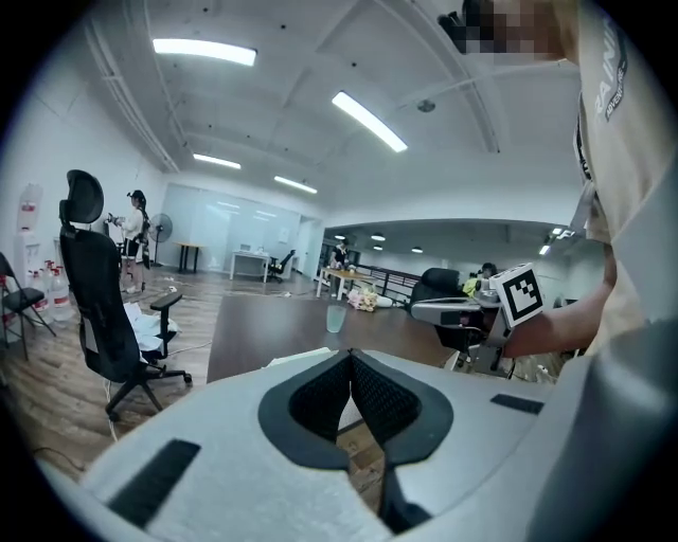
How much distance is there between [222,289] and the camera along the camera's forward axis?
285.2 cm

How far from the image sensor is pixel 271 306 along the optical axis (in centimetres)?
76.8

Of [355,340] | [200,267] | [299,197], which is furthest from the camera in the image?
[299,197]

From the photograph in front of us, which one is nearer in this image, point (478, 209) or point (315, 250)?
point (478, 209)

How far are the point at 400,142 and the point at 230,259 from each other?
506.4cm

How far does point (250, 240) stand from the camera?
14.728 feet

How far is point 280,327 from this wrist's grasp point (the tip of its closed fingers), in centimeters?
56.3

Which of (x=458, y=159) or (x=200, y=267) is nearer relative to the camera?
(x=458, y=159)

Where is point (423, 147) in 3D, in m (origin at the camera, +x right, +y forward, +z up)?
(1.565, 2.517, 2.439)

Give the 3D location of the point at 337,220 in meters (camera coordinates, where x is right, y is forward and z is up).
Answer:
(-0.214, 5.119, 1.644)

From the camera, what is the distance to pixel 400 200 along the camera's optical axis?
3.237 meters

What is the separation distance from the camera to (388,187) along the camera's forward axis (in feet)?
11.514

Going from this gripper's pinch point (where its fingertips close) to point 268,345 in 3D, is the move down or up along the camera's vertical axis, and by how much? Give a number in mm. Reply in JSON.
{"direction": "down", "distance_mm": 183}

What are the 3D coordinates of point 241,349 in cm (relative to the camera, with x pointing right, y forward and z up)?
(-29.7, 38.9, -23.0)

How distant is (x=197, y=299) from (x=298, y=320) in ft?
8.652

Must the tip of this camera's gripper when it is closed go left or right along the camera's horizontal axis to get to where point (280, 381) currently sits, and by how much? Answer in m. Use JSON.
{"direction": "left", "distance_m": 0.039}

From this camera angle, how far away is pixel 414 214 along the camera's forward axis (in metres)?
2.985

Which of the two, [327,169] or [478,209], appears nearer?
[478,209]

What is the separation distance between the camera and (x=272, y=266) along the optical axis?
14.611ft

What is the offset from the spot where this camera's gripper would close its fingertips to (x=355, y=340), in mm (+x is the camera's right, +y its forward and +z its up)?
(38, 501, -227)

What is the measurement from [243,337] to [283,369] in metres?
0.504

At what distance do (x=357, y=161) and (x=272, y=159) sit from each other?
2478mm

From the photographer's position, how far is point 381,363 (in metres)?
0.086

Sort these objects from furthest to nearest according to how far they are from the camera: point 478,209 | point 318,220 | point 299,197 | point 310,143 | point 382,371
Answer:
point 318,220 → point 299,197 → point 310,143 → point 478,209 → point 382,371

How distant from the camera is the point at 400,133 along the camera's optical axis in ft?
7.797

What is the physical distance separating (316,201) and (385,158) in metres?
3.055

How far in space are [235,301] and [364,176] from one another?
4609 mm
